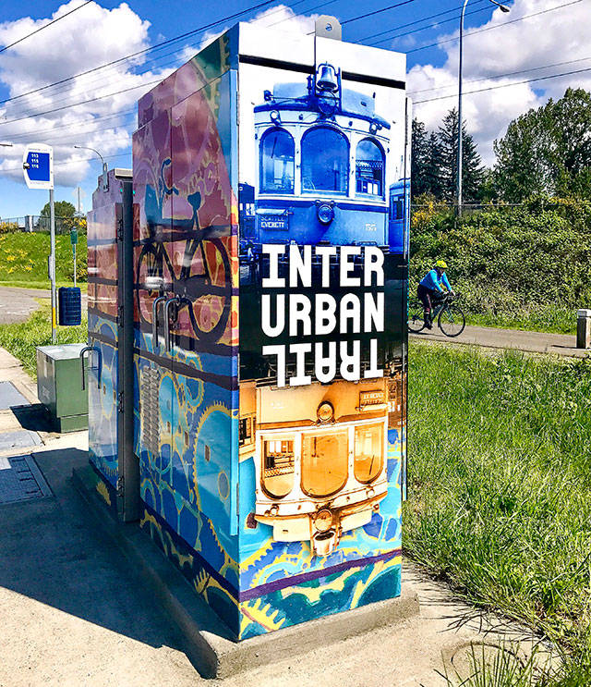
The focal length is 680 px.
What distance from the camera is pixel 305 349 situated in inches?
127

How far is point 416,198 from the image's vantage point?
137 feet

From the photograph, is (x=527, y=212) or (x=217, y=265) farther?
(x=527, y=212)

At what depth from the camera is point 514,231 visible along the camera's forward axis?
25.8 meters

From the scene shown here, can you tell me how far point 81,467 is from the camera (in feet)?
18.7

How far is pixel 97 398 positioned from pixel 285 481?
8.04 feet

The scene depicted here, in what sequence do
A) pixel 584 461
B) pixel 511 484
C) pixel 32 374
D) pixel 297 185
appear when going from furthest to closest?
pixel 32 374 → pixel 584 461 → pixel 511 484 → pixel 297 185

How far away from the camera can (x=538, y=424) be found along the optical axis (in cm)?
664

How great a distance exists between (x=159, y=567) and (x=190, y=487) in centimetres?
64

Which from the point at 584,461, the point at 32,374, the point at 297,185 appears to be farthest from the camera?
the point at 32,374

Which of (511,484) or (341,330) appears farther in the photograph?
(511,484)

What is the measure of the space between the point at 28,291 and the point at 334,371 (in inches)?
1351

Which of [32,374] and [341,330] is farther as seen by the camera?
[32,374]

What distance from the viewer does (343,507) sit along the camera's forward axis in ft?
11.1

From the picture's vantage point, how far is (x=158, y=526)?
13.4 ft

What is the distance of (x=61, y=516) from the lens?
5.04m

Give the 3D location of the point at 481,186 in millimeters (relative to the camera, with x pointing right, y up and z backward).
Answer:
(13409, 11313, -48750)

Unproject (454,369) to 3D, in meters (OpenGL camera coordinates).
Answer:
(2.19, -0.35, -9.28)

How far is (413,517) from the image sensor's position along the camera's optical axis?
15.1ft

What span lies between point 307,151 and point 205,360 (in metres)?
1.10

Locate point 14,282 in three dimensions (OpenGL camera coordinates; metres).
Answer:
(-17.38, 3.77, -41.81)

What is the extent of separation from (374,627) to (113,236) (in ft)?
9.72

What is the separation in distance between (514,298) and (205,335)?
2072 cm
